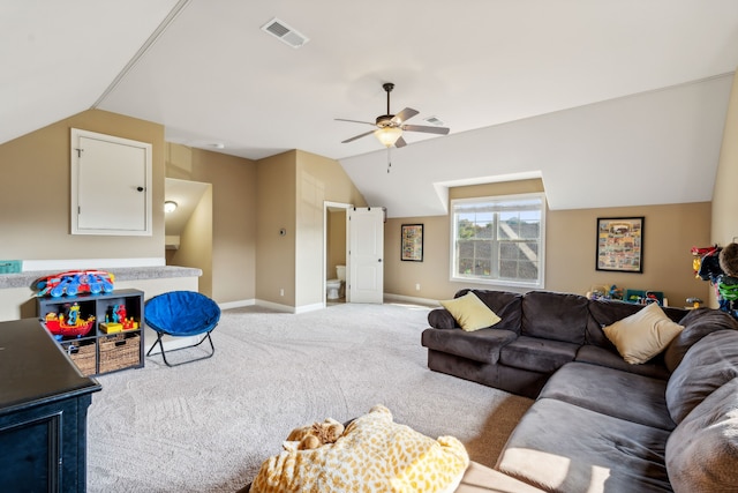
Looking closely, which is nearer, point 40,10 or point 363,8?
point 40,10

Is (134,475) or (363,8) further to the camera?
(363,8)

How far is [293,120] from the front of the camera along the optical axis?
4520mm

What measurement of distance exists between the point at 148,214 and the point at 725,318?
5.72 meters

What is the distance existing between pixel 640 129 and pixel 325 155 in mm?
4668

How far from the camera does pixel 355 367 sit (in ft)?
11.3

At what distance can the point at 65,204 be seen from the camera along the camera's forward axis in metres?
3.98

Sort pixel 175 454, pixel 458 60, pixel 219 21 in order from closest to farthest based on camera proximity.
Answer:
1. pixel 175 454
2. pixel 219 21
3. pixel 458 60

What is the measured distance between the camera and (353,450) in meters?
1.02

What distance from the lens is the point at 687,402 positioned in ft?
5.11

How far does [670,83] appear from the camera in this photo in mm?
3363

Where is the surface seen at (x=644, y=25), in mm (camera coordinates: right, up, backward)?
(1978, 1584, -2467)

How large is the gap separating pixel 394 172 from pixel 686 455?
5.76 m

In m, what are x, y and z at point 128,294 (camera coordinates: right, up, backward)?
(-2.34, -0.47, -3.34)

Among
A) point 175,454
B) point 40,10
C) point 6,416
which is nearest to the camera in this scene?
point 6,416

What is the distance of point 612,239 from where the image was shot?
513 centimetres

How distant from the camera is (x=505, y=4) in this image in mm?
2270

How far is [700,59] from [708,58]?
0.05 meters

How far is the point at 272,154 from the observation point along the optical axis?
6.31m

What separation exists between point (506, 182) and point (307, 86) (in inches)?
157

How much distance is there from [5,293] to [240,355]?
205cm

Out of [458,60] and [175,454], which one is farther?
[458,60]

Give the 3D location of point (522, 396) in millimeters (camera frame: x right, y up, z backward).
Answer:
(1256, -1223, -2797)
